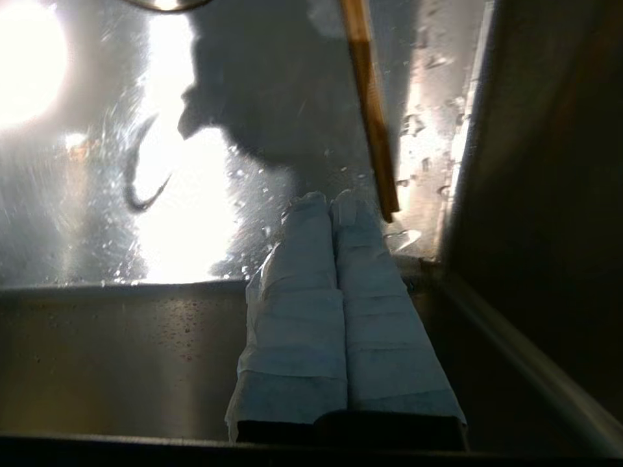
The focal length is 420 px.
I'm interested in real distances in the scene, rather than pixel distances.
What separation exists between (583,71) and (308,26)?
0.174 metres

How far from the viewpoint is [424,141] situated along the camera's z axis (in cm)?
34.2

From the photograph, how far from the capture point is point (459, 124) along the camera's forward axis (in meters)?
0.341

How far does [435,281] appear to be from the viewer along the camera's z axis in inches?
14.88

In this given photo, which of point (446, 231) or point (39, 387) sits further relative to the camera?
point (446, 231)

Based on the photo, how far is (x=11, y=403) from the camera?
0.257m

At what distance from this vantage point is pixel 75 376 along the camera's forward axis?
0.870 ft

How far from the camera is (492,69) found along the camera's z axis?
12.47 inches

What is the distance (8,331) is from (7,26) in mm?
210

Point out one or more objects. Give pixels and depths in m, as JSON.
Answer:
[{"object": "chopsticks", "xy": [369, 110], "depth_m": 0.325}]

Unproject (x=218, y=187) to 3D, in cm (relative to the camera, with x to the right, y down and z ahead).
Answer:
(-7.3, -3.6, 32.3)

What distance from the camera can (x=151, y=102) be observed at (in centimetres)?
29.3

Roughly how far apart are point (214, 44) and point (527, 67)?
0.700ft

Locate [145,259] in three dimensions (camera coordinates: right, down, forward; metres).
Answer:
(-0.135, 0.021, 0.330)

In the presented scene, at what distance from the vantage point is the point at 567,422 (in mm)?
259

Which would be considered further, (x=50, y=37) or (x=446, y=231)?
(x=446, y=231)

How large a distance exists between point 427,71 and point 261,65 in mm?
126
